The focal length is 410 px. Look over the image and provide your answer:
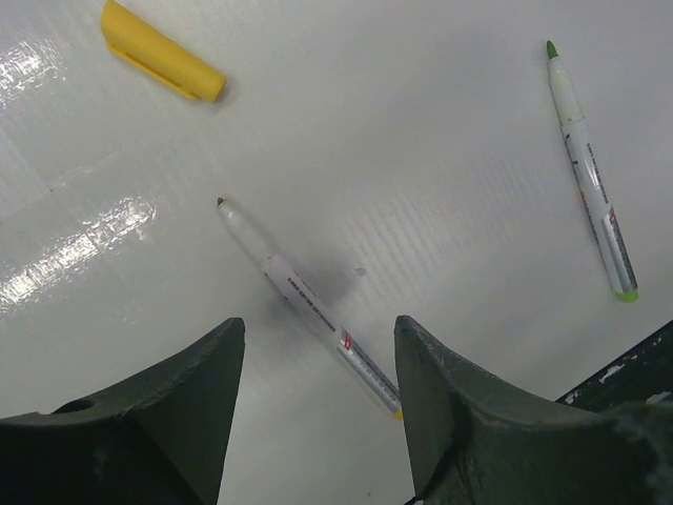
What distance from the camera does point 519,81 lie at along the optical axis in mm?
176

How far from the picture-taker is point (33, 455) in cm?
4.6

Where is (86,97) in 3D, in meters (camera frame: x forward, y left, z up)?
(0.141, 0.089, 0.055)

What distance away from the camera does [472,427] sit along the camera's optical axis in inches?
2.56

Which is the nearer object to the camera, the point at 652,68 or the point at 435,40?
the point at 435,40

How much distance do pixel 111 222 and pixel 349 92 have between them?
4.07 inches

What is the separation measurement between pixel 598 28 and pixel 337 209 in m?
0.14

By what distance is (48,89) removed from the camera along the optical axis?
5.43 inches

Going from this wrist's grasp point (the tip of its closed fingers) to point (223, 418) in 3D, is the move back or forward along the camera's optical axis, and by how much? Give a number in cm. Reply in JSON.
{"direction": "back", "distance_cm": 3.1}

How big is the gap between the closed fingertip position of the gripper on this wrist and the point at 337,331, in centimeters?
3.2

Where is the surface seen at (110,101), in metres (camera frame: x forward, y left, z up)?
(0.143, 0.082, 0.055)

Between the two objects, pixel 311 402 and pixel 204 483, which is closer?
pixel 204 483

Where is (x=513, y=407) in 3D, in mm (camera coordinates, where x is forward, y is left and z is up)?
(71, -30, -26)

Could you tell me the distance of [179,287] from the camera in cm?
16.2

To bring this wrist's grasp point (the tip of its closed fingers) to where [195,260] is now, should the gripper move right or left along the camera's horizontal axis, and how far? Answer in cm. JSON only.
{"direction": "left", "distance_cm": 5.0}

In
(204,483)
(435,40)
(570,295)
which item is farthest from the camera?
(570,295)

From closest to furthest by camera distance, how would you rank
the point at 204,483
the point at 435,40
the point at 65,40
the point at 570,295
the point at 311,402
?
the point at 204,483 < the point at 65,40 < the point at 435,40 < the point at 311,402 < the point at 570,295

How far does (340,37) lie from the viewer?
15.5 centimetres

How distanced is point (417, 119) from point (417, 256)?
58mm

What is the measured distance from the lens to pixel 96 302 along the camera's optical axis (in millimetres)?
157

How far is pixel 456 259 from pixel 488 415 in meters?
0.13

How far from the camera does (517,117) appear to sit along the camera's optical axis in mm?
179

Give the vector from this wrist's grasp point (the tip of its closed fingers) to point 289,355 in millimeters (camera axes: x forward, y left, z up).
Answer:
(32, 15, -19)

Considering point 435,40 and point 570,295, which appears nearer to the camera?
point 435,40

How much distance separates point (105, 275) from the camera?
0.15m

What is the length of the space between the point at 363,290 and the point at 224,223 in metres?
0.07

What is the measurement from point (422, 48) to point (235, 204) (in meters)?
0.10
